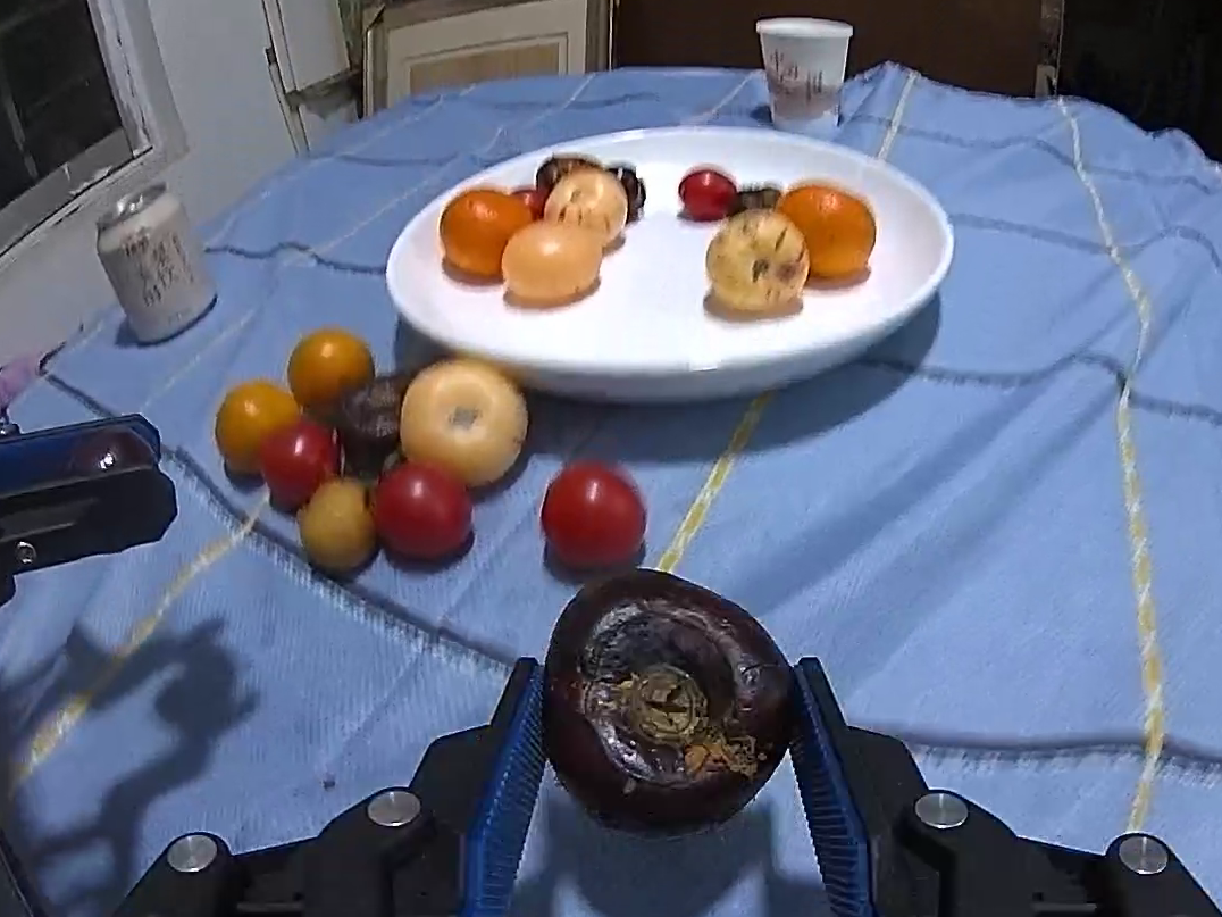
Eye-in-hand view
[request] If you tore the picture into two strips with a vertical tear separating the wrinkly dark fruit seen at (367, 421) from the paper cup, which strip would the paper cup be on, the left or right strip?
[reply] right
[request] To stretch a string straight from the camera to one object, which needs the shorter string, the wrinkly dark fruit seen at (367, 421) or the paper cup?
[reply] the wrinkly dark fruit
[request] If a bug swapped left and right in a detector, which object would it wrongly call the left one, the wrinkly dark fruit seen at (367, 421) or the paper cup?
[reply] the paper cup
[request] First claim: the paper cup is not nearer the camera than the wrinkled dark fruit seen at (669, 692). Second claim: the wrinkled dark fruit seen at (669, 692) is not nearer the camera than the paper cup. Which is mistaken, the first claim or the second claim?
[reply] the second claim
